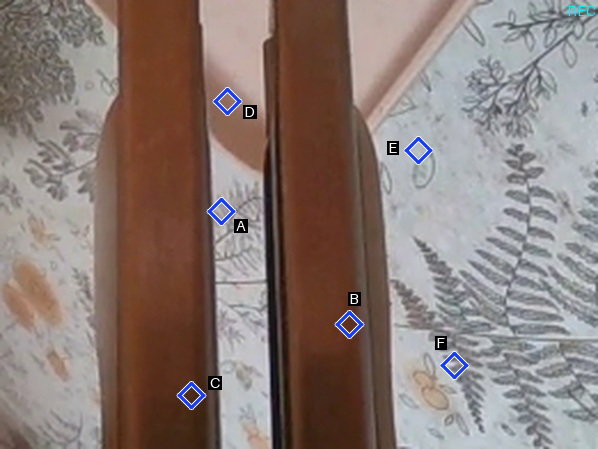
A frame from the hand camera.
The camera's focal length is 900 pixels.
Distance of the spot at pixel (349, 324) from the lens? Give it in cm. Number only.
7.6

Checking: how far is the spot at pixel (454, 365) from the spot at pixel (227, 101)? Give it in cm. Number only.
9.4

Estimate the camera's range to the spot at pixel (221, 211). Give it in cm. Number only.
28.7

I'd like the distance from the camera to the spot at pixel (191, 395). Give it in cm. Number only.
7.4

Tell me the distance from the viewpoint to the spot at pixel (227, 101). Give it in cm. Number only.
24.3

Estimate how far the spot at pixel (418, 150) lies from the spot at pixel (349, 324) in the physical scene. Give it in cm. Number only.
14.2

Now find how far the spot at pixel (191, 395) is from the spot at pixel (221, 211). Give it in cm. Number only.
21.5

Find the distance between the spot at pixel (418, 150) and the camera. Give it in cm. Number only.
21.3

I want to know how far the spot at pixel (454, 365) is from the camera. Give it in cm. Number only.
24.5

